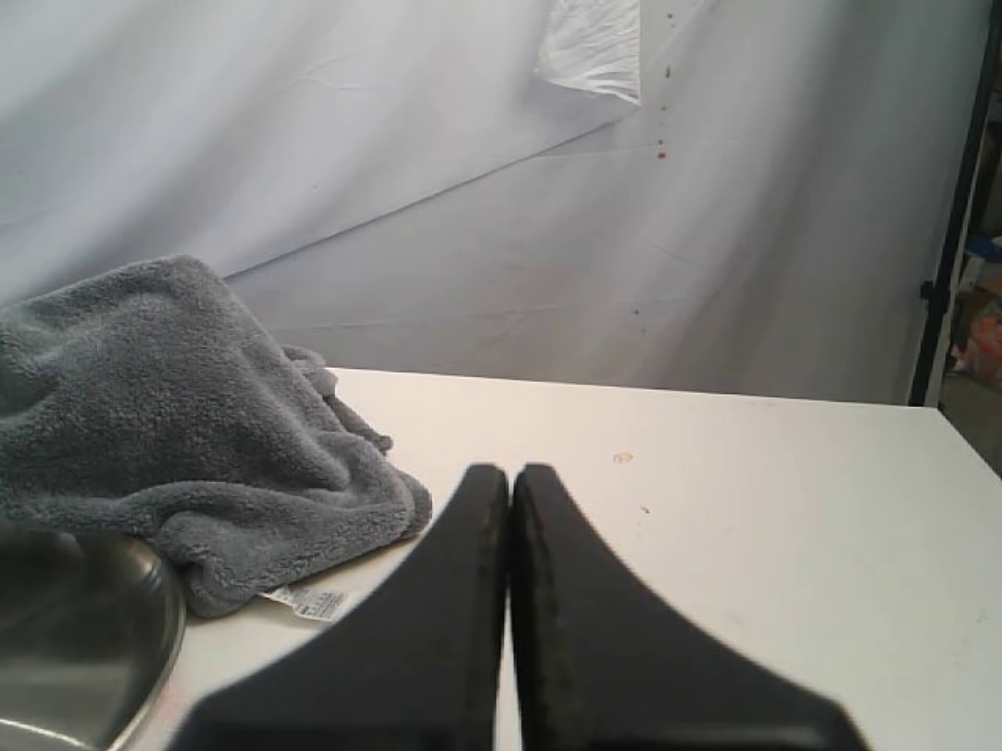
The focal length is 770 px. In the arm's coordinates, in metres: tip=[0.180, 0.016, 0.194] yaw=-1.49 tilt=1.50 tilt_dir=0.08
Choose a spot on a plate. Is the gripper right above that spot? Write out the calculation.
Plate: at (71, 643)
Going straight down, the gripper lands: below the image
Error right in the image: about -0.207 m
Error up in the image: about 0.197 m
Image right, in the arm's axes = (cos(yaw), sin(yaw)) = (cos(-1.49), sin(-1.49)) = (0.081, -0.997)
Image up, in the arm's axes = (-sin(yaw), cos(yaw)) = (0.997, 0.081)
Move = error right * image right + error up * image up = -0.207 * (0.081, -0.997) + 0.197 * (0.997, 0.081) = (0.180, 0.222) m
Target = tip + move = (0.180, 0.016) + (0.180, 0.222) = (0.360, 0.238) m
Length of the move = sqrt(0.180^2 + 0.222^2) = 0.286 m
Lined up (within 0.02 m)? 0.286 >= 0.02, so no
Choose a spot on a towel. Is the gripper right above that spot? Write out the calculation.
Towel: at (173, 409)
Going straight down, the gripper lands: below the image
Error right in the image: about -0.189 m
Error up in the image: about 0.312 m
Image right, in the arm's axes = (cos(yaw), sin(yaw)) = (cos(-1.49), sin(-1.49)) = (0.081, -0.997)
Image up, in the arm's axes = (-sin(yaw), cos(yaw)) = (0.997, 0.081)
Move = error right * image right + error up * image up = -0.189 * (0.081, -0.997) + 0.312 * (0.997, 0.081) = (0.296, 0.214) m
Target = tip + move = (0.180, 0.016) + (0.296, 0.214) = (0.476, 0.230) m
Length of the move = sqrt(0.296^2 + 0.214^2) = 0.365 m
Lined up (within 0.02 m)? 0.365 >= 0.02, so no
